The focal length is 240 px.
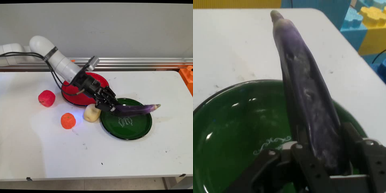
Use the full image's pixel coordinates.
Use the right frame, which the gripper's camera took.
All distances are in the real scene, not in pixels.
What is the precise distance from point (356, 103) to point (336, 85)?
4.6cm

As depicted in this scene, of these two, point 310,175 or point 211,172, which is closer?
point 310,175

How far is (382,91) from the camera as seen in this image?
0.429m

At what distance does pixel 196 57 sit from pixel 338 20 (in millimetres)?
750

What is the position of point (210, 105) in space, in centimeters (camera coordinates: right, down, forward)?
(-9.6, 1.1, 29.1)

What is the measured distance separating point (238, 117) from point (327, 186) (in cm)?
23.1

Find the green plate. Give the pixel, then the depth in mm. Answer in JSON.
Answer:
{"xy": [224, 136], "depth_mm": 294}

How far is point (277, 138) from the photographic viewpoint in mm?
312

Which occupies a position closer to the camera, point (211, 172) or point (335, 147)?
point (335, 147)

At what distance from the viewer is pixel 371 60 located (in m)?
1.321

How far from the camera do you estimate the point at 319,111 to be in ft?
0.604

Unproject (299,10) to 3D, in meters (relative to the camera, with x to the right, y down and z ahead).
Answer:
(0.023, -0.204, 0.581)

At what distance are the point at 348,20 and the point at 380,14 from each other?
0.702 feet

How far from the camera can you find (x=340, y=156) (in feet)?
0.565

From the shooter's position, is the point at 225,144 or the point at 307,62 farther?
the point at 225,144

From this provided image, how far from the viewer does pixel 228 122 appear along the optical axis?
306 millimetres

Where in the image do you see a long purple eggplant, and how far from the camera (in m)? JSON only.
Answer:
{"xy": [306, 90], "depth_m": 0.191}

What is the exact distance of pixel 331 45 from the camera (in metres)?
0.501

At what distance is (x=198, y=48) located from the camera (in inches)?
16.11
